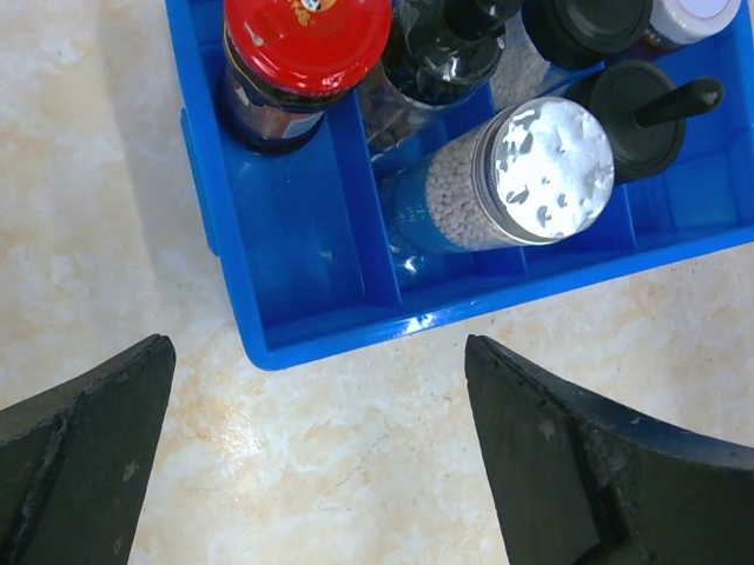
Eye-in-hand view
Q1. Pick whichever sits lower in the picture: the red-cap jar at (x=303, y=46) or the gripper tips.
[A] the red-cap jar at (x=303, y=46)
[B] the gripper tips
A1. [B]

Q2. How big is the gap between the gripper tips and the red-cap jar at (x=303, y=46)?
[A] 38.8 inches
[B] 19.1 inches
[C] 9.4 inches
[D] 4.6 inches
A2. [D]

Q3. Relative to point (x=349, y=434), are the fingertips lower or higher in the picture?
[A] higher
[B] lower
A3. [A]

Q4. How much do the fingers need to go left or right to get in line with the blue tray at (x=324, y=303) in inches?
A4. 0.2 inches to the right.

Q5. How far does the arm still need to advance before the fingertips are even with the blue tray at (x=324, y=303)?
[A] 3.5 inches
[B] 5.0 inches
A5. [B]

